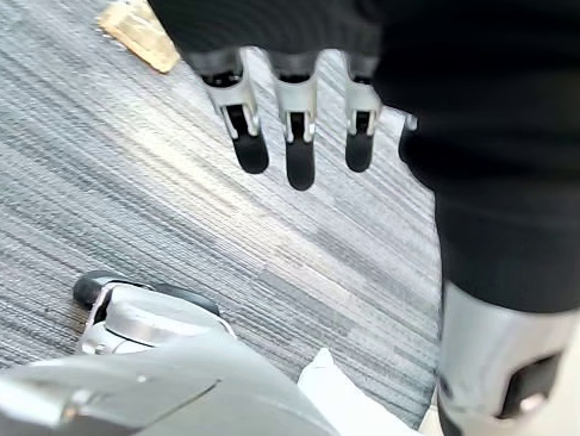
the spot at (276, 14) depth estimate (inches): 3
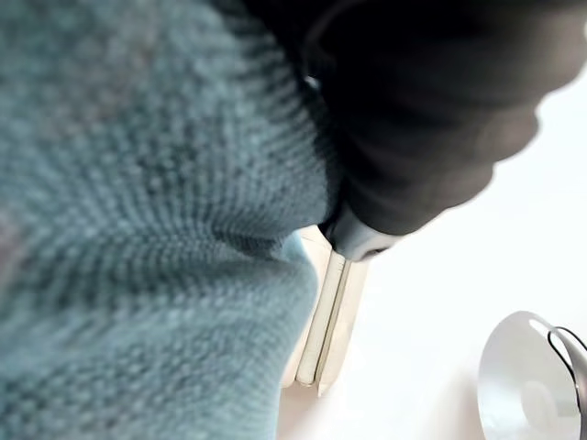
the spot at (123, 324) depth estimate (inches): 2
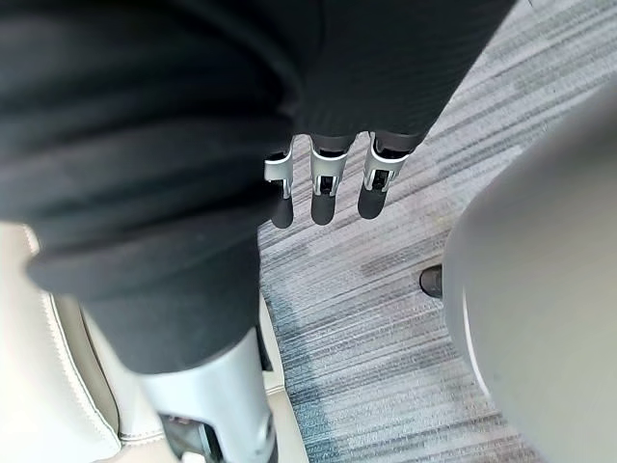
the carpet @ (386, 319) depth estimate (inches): 23
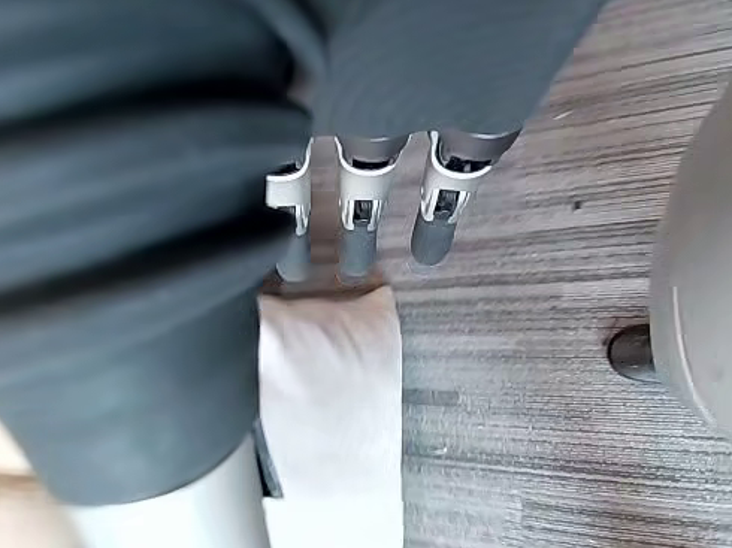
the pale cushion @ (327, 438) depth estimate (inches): 20
